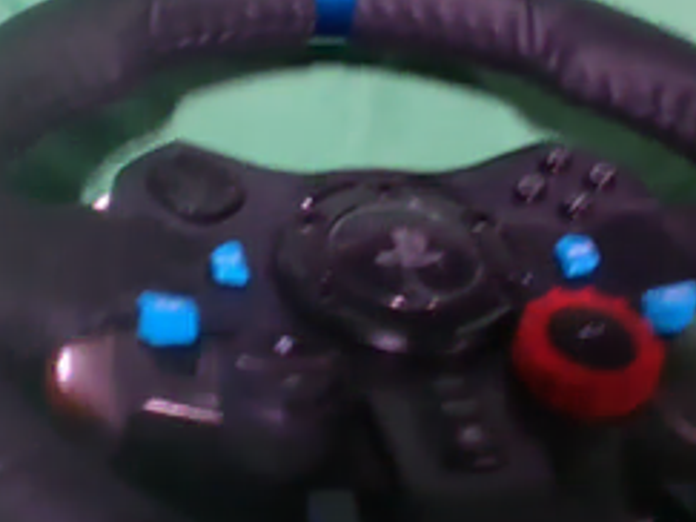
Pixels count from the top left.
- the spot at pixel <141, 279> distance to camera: 32 centimetres
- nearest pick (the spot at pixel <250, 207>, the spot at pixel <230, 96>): the spot at pixel <250, 207>
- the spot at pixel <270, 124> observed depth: 49 centimetres
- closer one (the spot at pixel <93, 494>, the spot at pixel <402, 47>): the spot at pixel <93, 494>
